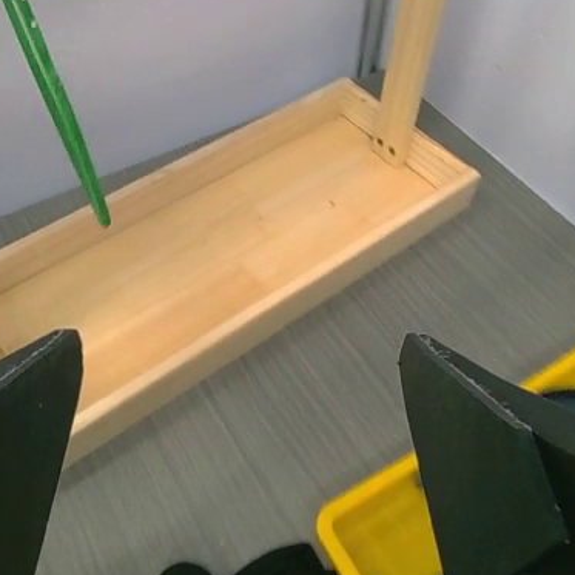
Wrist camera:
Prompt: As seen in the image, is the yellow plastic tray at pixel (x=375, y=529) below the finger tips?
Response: Yes

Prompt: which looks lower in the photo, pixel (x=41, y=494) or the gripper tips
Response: Pixel (x=41, y=494)

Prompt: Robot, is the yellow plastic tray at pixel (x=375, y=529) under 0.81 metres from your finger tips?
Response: Yes

